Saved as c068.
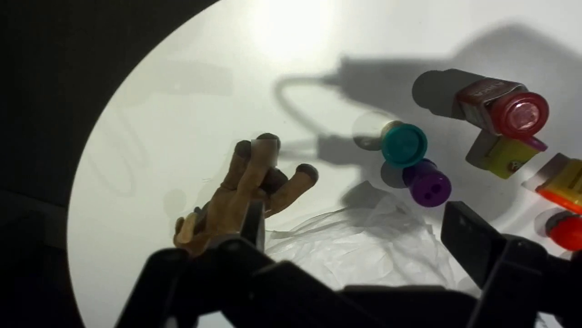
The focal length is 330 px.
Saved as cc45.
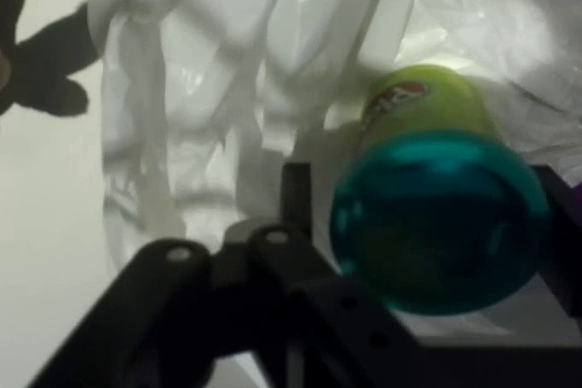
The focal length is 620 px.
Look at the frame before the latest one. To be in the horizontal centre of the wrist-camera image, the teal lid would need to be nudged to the left.
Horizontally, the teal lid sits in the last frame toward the right.
